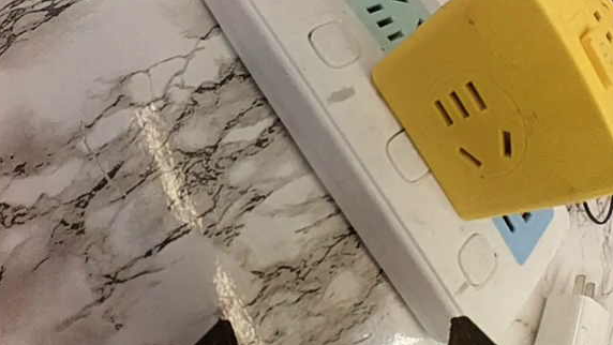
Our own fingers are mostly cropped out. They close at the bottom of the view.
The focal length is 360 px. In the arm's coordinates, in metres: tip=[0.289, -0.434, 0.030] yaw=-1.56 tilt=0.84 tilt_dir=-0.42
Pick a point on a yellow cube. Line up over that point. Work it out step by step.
Yellow cube: at (522, 92)
Spot straight below the gripper: (316, 327)
Offset right in the image ≈ 0.021 m
Offset up in the image ≈ 0.055 m
Image right, in the arm's axes = (cos(yaw), sin(yaw)) = (cos(-1.56), sin(-1.56)) = (0.011, -1.000)
Image up, in the arm's axes = (-sin(yaw), cos(yaw)) = (1.000, 0.011)
Move = offset right × image right + offset up × image up = 0.021 × (0.011, -1.000) + 0.055 × (1.000, 0.011) = (0.055, -0.020) m
Target = tip + move = (0.289, -0.434) + (0.055, -0.020) = (0.344, -0.454) m
Distance to move = √(0.055² + (-0.020)²) = 0.059 m
Already lined up (within 0.02 m)? 0.059 ≥ 0.02, so no
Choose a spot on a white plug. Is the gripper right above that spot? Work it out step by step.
White plug: at (570, 344)
Spot straight below the gripper: (316, 327)
Offset right in the image ≈ 0.115 m
Offset up in the image ≈ -0.026 m
Image right, in the arm's axes = (cos(yaw), sin(yaw)) = (cos(-1.56), sin(-1.56)) = (0.011, -1.000)
Image up, in the arm's axes = (-sin(yaw), cos(yaw)) = (1.000, 0.011)
Move = offset right × image right + offset up × image up = 0.115 × (0.011, -1.000) + (-0.026) × (1.000, 0.011) = (-0.025, -0.115) m
Target = tip + move = (0.289, -0.434) + (-0.025, -0.115) = (0.264, -0.549) m
Distance to move = √((-0.025)² + (-0.115)²) = 0.118 m
Lined up (within 0.02 m)? 0.118 ≥ 0.02, so no
